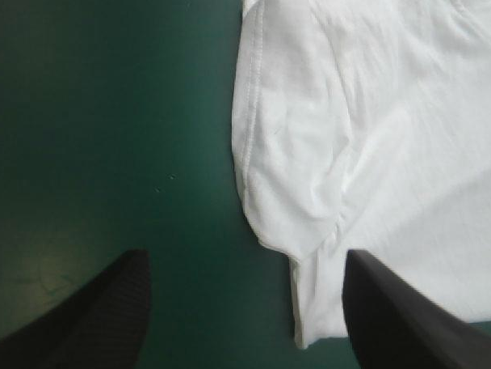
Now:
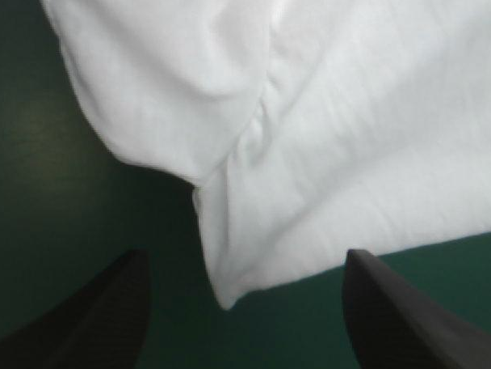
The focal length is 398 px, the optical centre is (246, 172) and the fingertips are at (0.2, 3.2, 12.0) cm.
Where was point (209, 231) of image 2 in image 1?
[303, 289]
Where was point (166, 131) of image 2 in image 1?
[290, 232]
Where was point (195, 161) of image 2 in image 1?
[301, 250]
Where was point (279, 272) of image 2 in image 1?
[336, 326]
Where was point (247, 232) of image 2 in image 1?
[323, 293]
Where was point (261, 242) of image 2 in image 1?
[329, 301]
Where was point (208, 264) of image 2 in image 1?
[300, 309]
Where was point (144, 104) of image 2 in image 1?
[282, 219]
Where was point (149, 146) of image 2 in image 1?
[281, 239]
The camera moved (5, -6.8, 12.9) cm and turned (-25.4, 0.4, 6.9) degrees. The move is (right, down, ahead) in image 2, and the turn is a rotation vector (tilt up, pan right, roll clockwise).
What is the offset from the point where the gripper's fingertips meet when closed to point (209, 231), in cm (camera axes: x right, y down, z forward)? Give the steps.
Match in image 1: (303, 289)
Lens distortion: small
With the camera's turn undone = (303, 289) rotated by (25.4, -0.4, -6.9) degrees = (301, 102)
Parallax in y = 102 - 231 = -129 px
Pixels from centre = 102 - 172 = -70 px
Depth = (focal length * move down - pixels from centre * move ahead) / parallax = (398 * (-6.8) - (-70) * 12.9) / (-129) = (-2706.4 - (-903)) / (-129) = -1803.4 / (-129) = 14.0 cm
Right of the camera = (x - centre x) * depth / focal length = (209 - 246) * 14.0 / 398 = -1.3 cm
Down from the camera = (y - centre y) * depth / focal length = (231 - 172) * 14.0 / 398 = 2.1 cm
From the fingertips = (right, down, depth) - fingertips = (-1.3, 2.1, 14.0) - (0.2, 3.2, 12.0) = (-1.5, -1.1, 2.0) cm
Is that point where the fingertips would close? no
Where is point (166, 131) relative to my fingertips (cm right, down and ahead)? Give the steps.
Match in image 1: (290, 232)
Lens distortion: small
With the camera's turn undone = (290, 232) rotated by (25.4, -0.4, -6.9) degrees = (285, 46)
Parallax in x = 285 - 166 = 119 px
Pixels from centre = 285 - 246 = 39 px
Depth = (focal length * move right - pixels from centre * move ahead) / parallax = (398 * 5 - 39 * 12.9) / 119 = (1990 - 503.1) / 119 = 1486.9 / 119 = 12.5 cm
Right of the camera = (x - centre x) * depth / focal length = (166 - 246) * 12.5 / 398 = -2.5 cm
Down from the camera = (y - centre y) * depth / focal length = (131 - 172) * 12.5 / 398 = -1.3 cm
From the fingertips = (right, down, depth) - fingertips = (-2.5, -1.3, 12.5) - (0.2, 3.2, 12.0) = (-2.7, -4.5, 0.5) cm
Is that point where the fingertips would close? no
